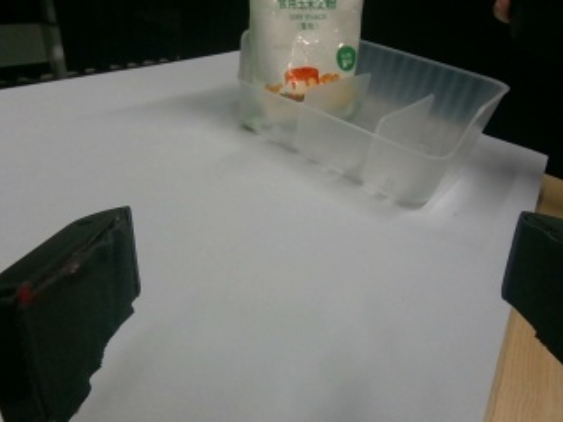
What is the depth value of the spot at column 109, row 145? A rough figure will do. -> ~34 cm
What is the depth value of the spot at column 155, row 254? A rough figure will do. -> ~24 cm
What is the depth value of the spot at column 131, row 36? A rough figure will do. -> ~240 cm
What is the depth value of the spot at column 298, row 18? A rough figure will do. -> ~38 cm
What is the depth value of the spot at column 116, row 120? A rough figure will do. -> ~38 cm
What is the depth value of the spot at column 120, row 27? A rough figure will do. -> ~233 cm
